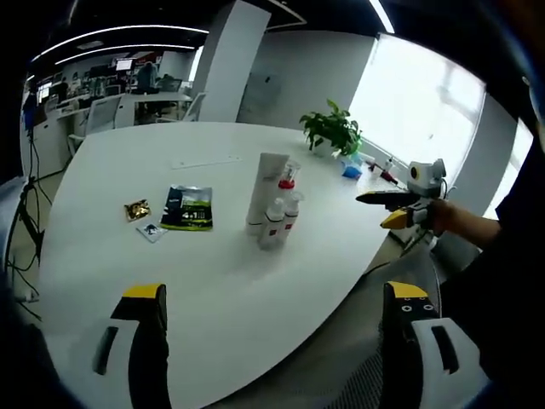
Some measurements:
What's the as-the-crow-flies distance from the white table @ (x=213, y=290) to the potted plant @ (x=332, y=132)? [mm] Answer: about 1002 mm
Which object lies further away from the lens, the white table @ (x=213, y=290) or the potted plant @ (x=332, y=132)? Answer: the potted plant
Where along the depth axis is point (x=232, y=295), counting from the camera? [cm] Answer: about 26.7 cm
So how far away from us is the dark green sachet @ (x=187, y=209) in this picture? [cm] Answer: about 38.6 cm
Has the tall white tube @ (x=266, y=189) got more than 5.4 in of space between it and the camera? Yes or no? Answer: yes
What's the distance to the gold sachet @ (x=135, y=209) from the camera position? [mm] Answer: about 326 mm
